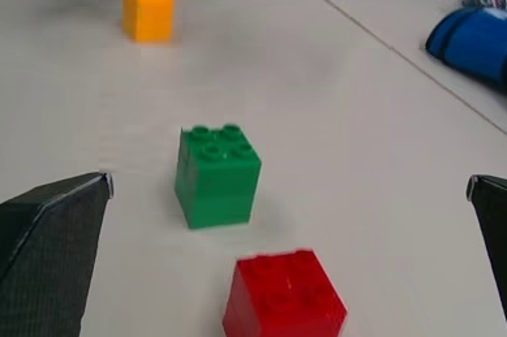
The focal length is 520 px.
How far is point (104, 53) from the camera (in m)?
0.372
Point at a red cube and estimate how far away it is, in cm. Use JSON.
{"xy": [284, 311], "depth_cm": 16.5}
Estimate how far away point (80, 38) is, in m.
0.387
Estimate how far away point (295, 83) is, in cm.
38.9
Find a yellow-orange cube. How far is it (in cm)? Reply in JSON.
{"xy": [149, 3], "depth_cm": 38.2}
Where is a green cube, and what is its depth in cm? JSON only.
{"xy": [218, 171], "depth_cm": 22.6}
